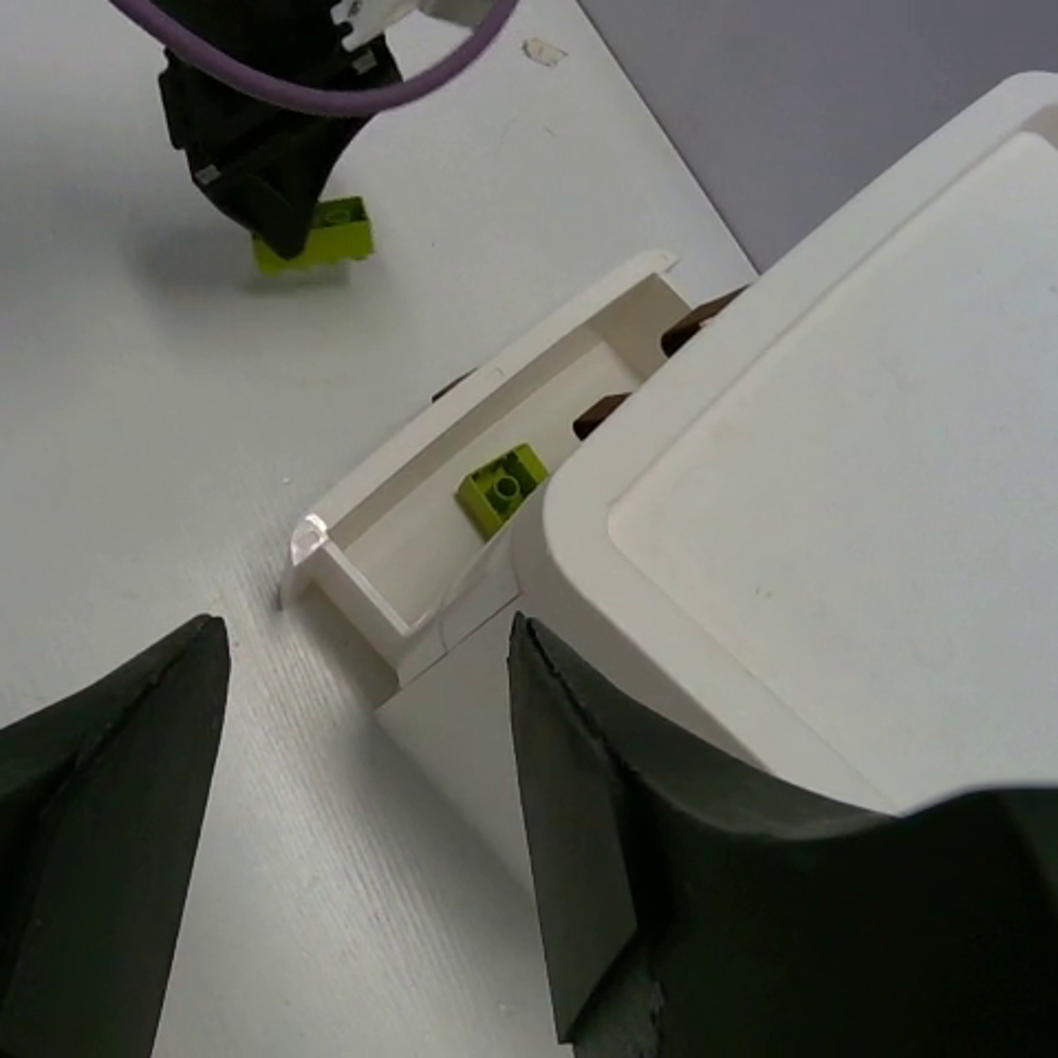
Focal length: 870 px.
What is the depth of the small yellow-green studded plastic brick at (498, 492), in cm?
45.0
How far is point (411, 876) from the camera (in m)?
0.40
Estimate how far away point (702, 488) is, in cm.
21.2
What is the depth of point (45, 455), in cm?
43.4
